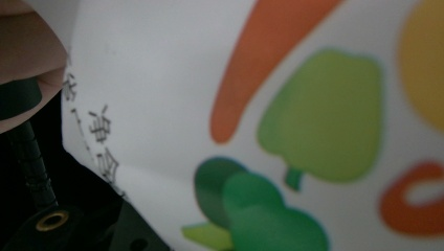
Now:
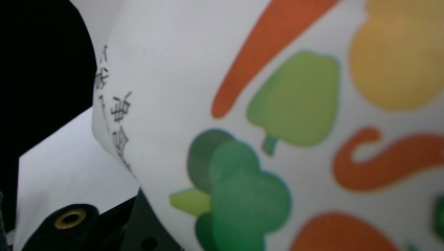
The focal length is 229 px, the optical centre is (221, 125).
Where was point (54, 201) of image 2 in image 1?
out of view
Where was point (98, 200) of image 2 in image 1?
out of view
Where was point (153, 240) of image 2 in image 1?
on the gripper
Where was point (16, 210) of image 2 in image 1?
out of view
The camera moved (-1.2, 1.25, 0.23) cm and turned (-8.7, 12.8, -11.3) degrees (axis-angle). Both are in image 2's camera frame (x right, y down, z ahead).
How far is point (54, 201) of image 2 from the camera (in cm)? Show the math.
Same point in image 1: out of view, so can't triangulate
Depth: about 24.1 cm
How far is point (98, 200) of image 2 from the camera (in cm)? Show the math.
Same point in image 1: out of view, so can't triangulate
Depth: about 21.9 cm
